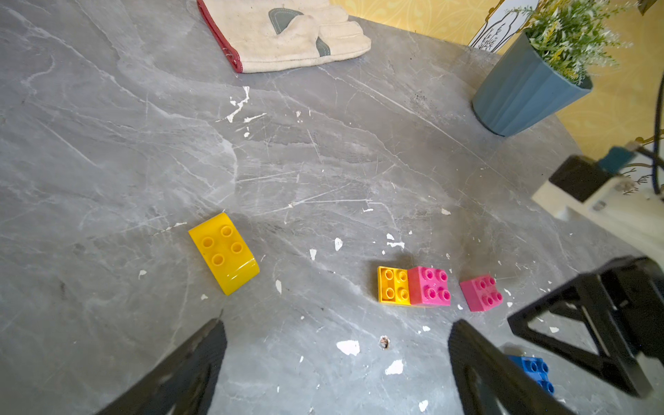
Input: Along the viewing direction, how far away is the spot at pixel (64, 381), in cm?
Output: about 14.8 cm
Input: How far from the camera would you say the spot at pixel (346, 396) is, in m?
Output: about 0.194 m
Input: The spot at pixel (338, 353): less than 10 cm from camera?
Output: no
